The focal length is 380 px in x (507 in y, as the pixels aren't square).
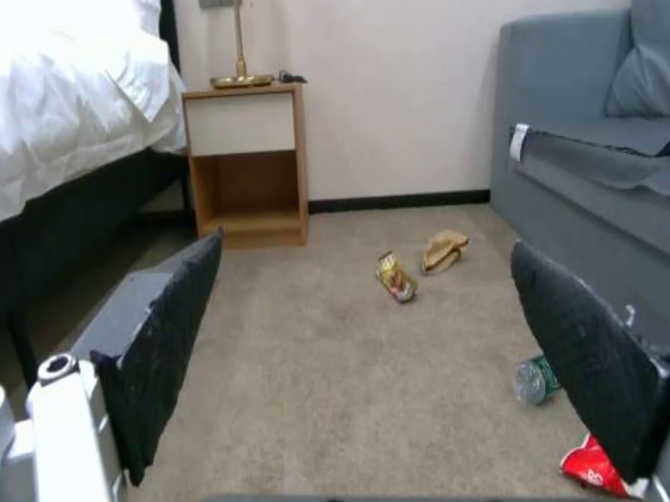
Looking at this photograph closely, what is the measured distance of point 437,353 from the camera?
2.906 feet

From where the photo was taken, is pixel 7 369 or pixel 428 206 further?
pixel 428 206

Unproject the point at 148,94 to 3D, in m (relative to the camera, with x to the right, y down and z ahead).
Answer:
(-0.510, -0.321, 1.029)

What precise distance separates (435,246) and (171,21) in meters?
1.265

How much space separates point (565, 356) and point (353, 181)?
163.1 centimetres

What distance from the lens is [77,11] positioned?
1.240m

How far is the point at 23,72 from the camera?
27.04 inches

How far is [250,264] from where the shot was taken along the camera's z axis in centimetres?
133.0

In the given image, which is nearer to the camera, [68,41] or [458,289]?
[68,41]

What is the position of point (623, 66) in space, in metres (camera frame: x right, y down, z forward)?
(1.073, -0.515, 1.380)

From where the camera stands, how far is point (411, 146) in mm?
1682

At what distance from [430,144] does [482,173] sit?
266mm

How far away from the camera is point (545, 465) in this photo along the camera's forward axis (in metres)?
0.627

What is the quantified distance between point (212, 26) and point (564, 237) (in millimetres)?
1444

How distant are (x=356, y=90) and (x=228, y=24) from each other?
0.572m

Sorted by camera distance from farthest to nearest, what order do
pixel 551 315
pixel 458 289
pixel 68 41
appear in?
1. pixel 458 289
2. pixel 68 41
3. pixel 551 315

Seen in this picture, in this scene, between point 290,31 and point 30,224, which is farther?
point 290,31

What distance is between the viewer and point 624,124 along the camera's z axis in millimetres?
1152

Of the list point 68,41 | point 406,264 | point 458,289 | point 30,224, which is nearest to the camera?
point 30,224

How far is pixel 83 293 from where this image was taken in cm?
119.8

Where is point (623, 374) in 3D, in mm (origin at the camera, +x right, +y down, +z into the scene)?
(69, 22, 89)

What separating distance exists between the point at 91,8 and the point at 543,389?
5.096 feet

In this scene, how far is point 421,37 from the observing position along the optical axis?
1574 millimetres
